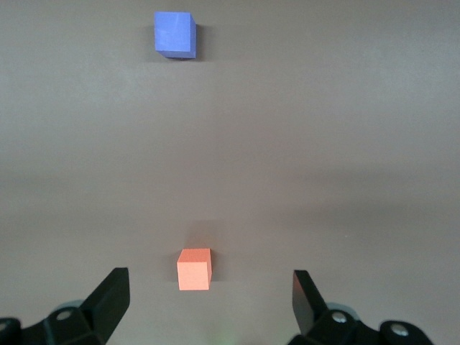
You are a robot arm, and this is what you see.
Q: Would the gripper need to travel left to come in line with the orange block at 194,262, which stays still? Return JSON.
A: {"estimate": true}
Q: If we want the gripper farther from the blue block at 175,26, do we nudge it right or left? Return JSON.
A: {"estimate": "right"}
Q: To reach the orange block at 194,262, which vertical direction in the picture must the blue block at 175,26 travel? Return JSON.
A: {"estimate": "down"}
